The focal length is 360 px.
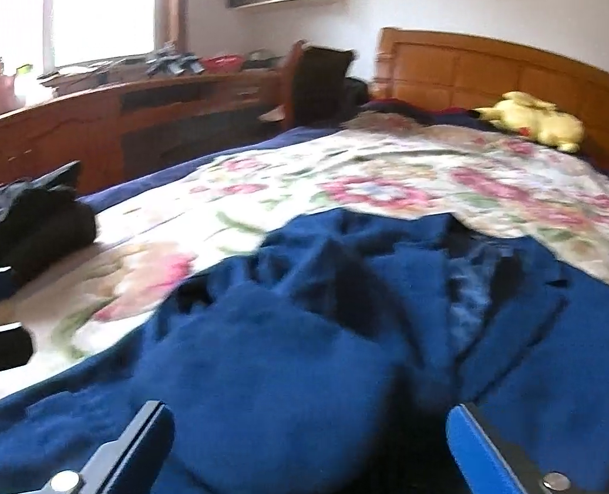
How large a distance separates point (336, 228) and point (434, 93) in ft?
4.94

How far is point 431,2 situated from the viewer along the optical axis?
149.3 cm

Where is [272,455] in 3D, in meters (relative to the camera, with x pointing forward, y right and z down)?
(0.133, -0.014, 0.085)

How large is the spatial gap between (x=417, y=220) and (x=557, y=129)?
120.8 cm

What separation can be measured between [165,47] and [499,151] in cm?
169.3

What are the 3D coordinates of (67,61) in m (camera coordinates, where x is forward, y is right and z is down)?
(1.299, -1.091, -0.915)

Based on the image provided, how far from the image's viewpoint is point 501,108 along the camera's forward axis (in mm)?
1278

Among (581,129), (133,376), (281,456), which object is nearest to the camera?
(281,456)

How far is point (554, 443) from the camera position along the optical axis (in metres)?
0.16

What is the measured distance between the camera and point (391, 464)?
5.77 inches

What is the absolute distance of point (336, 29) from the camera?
1.82m

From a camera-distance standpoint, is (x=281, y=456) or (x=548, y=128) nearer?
(x=281, y=456)

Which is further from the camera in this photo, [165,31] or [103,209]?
[165,31]

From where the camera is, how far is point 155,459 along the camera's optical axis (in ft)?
0.26

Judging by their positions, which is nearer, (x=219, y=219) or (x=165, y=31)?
(x=219, y=219)

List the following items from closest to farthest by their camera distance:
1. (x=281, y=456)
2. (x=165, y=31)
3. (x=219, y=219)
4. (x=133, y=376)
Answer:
(x=281, y=456) → (x=133, y=376) → (x=219, y=219) → (x=165, y=31)

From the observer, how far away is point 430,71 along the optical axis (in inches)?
61.37

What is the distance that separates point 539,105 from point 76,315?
1.66 metres

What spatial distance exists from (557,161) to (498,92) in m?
0.51

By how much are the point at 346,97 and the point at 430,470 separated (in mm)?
1578

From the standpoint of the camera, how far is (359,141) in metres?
1.07

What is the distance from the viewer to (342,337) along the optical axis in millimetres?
190

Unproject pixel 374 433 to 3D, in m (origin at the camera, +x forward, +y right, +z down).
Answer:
(0.139, 0.030, 0.078)
